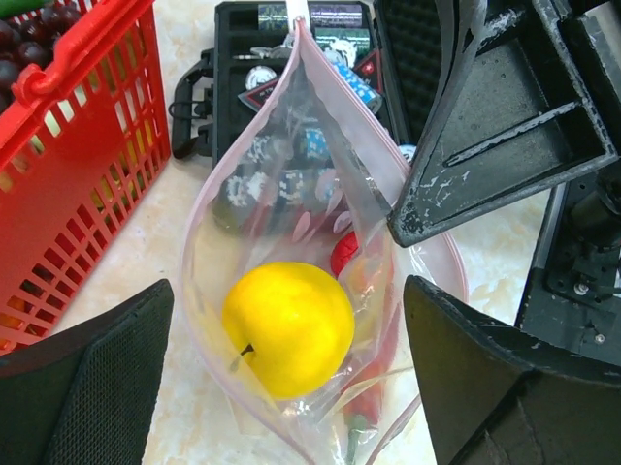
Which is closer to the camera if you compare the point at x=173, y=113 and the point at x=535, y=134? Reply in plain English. In the depth comparison of the point at x=173, y=113 and the point at x=535, y=134, the closer one is the point at x=535, y=134.
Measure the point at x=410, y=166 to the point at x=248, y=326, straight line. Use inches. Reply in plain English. The point at x=410, y=166 and the point at x=248, y=326 are 4.5 inches apart.
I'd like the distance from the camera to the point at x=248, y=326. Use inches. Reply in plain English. Looking through the camera, the point at x=248, y=326 is about 8.6 inches away.
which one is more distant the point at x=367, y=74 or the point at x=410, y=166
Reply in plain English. Checking the point at x=367, y=74 against the point at x=410, y=166, the farther from the camera turns out to be the point at x=367, y=74.
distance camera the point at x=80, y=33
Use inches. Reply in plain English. Measured from the camera, the point at x=80, y=33 is 10.0 inches away.
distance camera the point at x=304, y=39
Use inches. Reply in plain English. The range from the camera to the point at x=304, y=39 is 6.7 inches.
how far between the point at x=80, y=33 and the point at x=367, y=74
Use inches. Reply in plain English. The segment joining the point at x=80, y=33 and the point at x=367, y=74 has a length of 13.3 inches.
